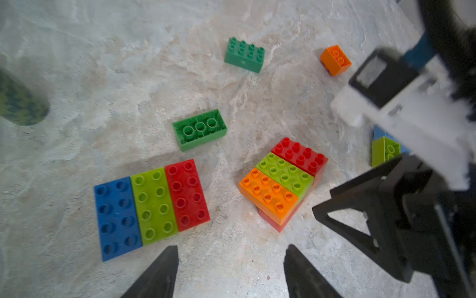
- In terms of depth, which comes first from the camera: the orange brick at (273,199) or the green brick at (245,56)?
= orange brick
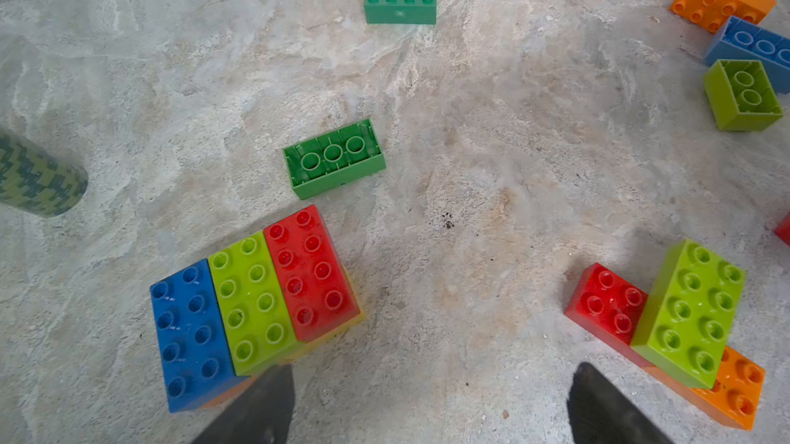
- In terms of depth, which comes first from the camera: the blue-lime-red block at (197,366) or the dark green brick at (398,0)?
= blue-lime-red block
